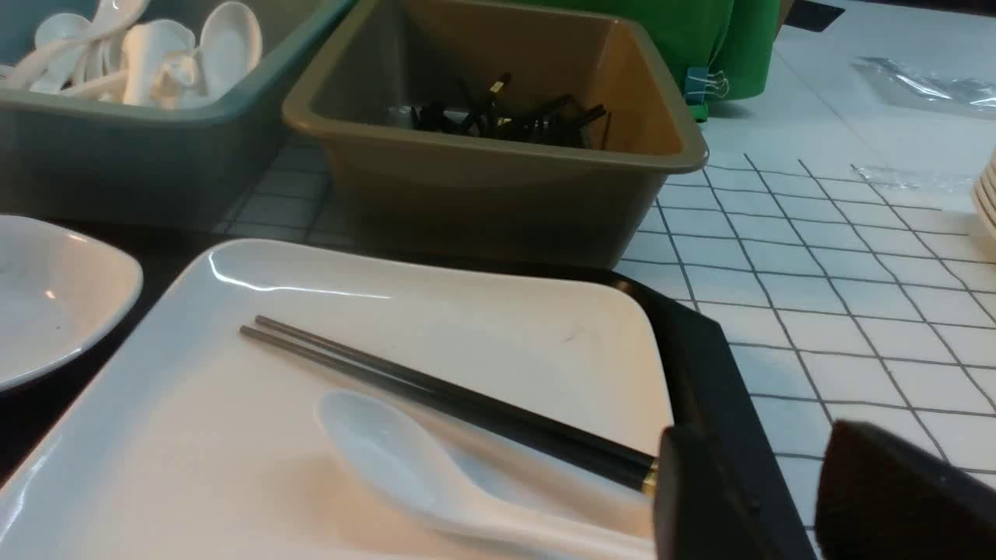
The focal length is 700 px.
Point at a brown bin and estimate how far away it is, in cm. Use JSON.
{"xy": [498, 194], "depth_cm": 38.5}
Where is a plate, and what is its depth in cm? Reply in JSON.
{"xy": [506, 327], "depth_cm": 36.2}
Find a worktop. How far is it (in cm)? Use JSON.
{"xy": [856, 311], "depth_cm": 42.2}
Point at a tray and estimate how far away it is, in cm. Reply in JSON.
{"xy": [699, 351], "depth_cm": 33.3}
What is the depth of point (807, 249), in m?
0.479
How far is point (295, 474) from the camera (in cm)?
27.9
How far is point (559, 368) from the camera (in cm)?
34.1
